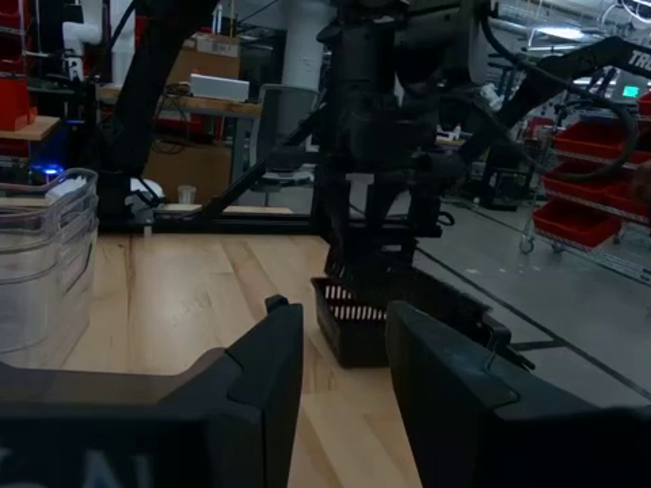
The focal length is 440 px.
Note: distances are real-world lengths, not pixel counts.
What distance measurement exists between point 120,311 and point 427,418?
0.461 meters

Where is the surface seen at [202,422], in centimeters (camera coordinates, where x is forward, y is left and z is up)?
(3.4, 1.0, -1.4)

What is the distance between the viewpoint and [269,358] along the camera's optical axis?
7.2cm

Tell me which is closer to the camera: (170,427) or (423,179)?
(170,427)

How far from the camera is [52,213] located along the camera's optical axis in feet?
1.010

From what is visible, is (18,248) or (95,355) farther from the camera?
(95,355)

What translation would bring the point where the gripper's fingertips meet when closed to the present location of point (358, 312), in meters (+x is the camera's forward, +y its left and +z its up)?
(0.347, -0.027, -0.051)

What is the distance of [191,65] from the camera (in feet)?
7.072

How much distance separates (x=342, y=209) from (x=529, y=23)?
16.442ft

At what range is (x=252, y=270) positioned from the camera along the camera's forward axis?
0.621 metres

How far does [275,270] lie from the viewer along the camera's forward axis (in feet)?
2.074

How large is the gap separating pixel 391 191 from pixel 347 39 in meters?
0.135

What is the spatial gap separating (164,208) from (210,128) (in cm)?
177.7

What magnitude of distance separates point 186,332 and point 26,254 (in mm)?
190

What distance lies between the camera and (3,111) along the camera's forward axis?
1.961 metres

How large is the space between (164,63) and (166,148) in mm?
1865

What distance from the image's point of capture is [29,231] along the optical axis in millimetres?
296

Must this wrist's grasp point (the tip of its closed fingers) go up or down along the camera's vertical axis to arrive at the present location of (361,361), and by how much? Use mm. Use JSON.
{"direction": "down", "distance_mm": 97}

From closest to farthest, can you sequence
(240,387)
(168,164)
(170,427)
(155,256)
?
(170,427), (240,387), (155,256), (168,164)

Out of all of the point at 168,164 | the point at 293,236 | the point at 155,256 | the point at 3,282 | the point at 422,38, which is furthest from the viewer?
the point at 168,164

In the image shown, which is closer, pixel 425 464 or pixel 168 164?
pixel 425 464

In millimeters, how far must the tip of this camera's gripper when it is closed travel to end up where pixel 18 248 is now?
284

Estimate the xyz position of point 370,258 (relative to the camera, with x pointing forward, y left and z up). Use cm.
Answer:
(43.6, -4.4, -1.4)

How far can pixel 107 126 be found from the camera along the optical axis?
620 millimetres

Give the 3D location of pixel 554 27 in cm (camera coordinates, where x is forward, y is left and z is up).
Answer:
(444.1, -228.2, 216.4)

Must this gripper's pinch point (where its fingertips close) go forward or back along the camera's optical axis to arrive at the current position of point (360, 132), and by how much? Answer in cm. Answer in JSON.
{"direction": "forward", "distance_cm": 25.0}

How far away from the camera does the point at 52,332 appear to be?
1.108 feet
